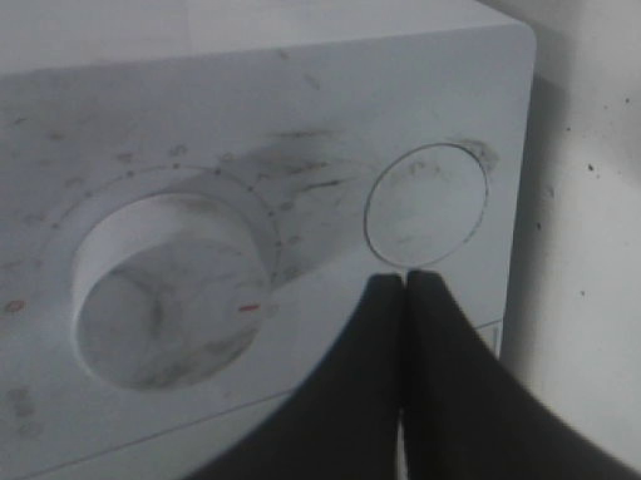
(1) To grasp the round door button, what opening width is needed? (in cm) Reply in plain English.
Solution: It's about 3.6 centimeters across.
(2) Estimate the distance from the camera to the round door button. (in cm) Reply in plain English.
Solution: The depth is 16.0 centimeters.
